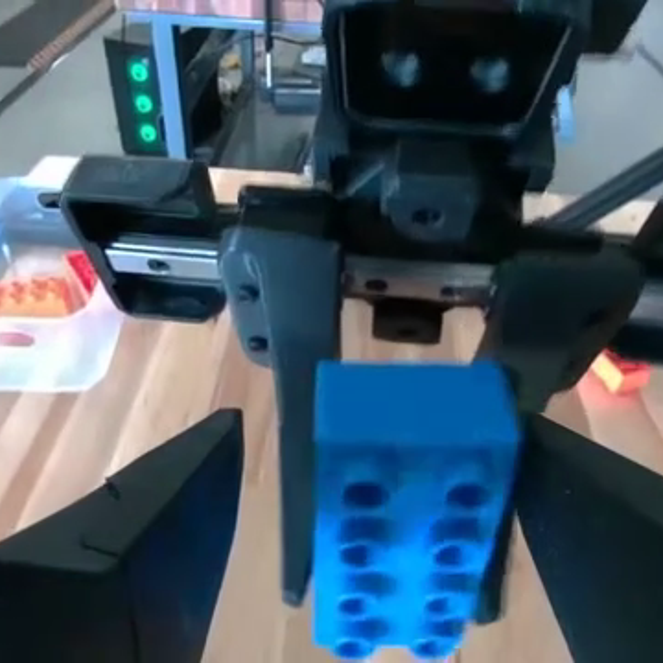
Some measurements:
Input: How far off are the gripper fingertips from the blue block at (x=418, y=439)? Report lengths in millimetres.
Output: That's about 22 millimetres.
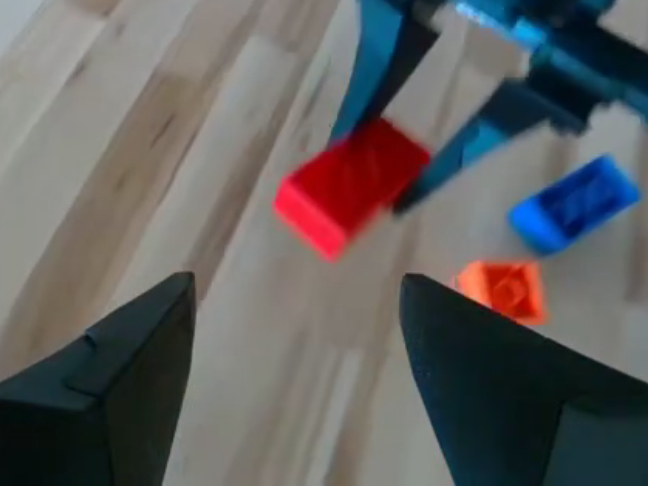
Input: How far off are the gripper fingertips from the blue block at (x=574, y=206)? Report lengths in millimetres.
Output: That's about 243 millimetres.
